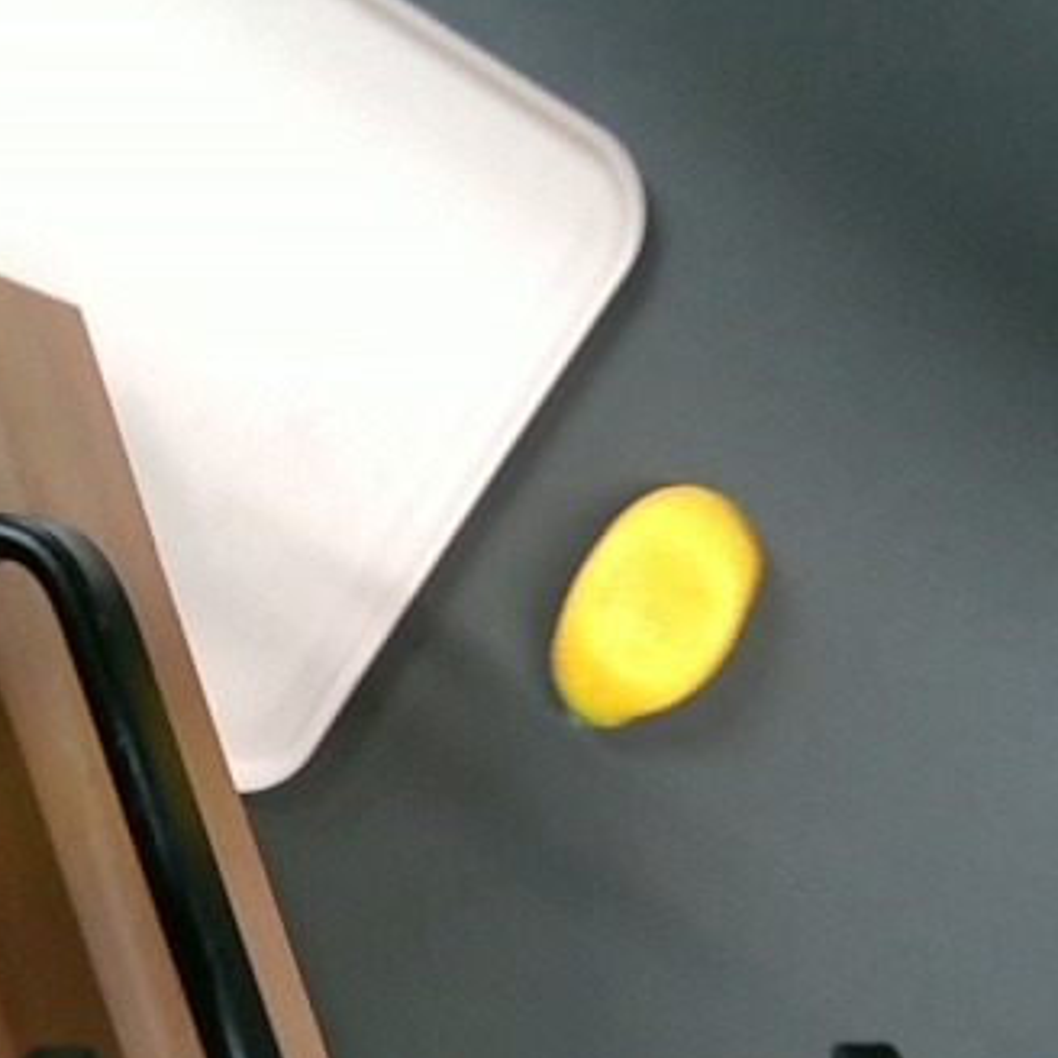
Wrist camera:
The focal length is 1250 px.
Depth comparison between the yellow lemon and the handle: which is farther? Format: JSON Answer: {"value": "yellow lemon"}
How far do you reckon the tray at (x=224, y=256) is from the handle at (x=175, y=927) (cm)? Format: JSON Answer: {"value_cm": 34.2}
If you measured the yellow lemon with a tape, what would you get along its longest side (cm)? Format: JSON Answer: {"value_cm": 8.8}
I'm about to grab the yellow lemon. How wide is it (cm)? Format: JSON Answer: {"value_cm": 5.5}
Along the viewing direction, how far away is the tray (cm)? Format: JSON Answer: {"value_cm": 45.1}
